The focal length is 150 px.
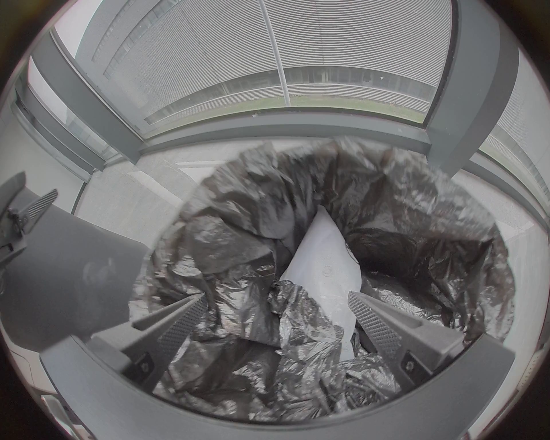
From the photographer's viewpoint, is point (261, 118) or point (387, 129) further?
point (261, 118)

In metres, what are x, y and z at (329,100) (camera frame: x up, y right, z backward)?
(0.351, 0.159, -0.345)

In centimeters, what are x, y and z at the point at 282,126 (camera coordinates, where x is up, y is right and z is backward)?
(28.1, 2.2, -39.9)

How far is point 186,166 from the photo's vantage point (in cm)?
51.3

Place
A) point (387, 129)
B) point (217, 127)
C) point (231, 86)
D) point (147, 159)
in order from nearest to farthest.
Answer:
point (387, 129) < point (231, 86) < point (217, 127) < point (147, 159)

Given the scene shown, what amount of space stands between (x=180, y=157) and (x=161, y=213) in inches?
10.79

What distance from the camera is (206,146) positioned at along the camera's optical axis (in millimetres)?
522

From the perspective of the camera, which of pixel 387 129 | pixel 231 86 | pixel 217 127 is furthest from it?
pixel 217 127

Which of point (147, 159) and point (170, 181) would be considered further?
point (147, 159)

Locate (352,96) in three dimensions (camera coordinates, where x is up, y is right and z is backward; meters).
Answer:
(0.347, 0.216, -0.309)

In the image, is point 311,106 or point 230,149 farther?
point 230,149

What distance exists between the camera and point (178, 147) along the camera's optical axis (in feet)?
1.953

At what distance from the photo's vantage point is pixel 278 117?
0.409 m

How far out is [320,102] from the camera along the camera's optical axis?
1.179 feet

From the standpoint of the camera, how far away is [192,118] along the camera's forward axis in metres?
0.524

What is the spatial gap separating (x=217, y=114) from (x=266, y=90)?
23.2cm

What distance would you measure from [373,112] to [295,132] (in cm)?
24.5

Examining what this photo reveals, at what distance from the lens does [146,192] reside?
0.536 meters

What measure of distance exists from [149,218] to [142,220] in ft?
0.164

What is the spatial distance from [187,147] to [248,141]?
32.1 cm

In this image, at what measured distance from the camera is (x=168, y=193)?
47.9cm

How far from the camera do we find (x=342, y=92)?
0.310m

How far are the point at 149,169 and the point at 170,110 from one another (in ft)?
1.041
